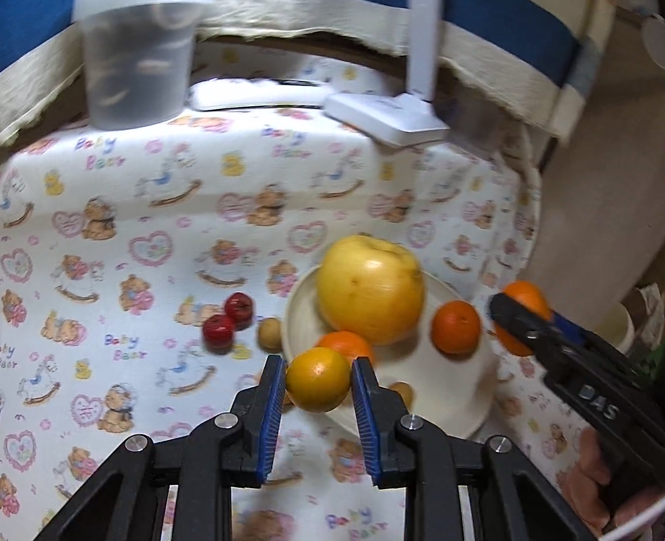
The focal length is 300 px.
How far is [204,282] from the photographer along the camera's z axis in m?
0.24

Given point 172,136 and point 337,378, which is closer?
point 337,378

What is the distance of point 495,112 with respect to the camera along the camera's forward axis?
266mm

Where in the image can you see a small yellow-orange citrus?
(318, 379)

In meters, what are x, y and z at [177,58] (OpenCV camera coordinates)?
(-0.100, -0.145, 0.144)

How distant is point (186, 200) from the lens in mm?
191

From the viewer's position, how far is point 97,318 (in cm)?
19.1

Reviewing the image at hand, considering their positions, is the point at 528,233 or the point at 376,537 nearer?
the point at 376,537

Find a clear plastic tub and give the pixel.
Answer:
[140,53]

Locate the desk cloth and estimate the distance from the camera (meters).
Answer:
(121, 234), 0.182 meters

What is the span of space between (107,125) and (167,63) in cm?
5.8

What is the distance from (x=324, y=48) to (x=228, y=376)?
329 mm

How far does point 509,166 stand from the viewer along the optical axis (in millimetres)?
355

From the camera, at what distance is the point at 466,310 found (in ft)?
0.84

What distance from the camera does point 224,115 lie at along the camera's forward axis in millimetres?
190

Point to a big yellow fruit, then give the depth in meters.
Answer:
[369,293], 0.207 meters

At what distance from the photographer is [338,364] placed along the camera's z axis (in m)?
0.12

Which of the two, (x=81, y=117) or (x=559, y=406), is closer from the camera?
(x=81, y=117)

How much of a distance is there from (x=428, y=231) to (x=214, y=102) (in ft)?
0.82

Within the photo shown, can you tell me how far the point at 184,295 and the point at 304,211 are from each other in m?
0.12

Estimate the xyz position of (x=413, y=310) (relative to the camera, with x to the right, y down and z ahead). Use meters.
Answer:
(0.060, 0.029, 0.214)

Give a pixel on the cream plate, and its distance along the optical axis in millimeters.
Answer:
(457,400), 225 millimeters
